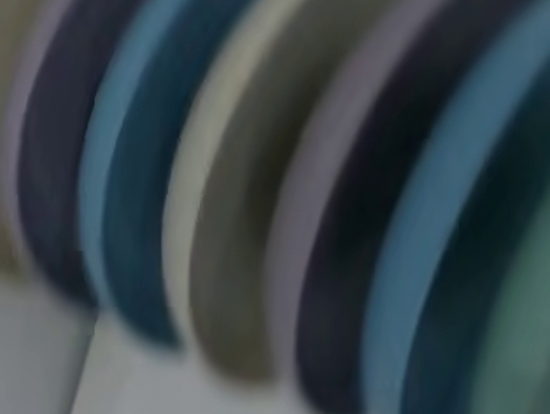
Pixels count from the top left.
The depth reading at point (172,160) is 0.339 m.
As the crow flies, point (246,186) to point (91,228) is 0.051 m.
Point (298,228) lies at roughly 0.305 m from the camera.
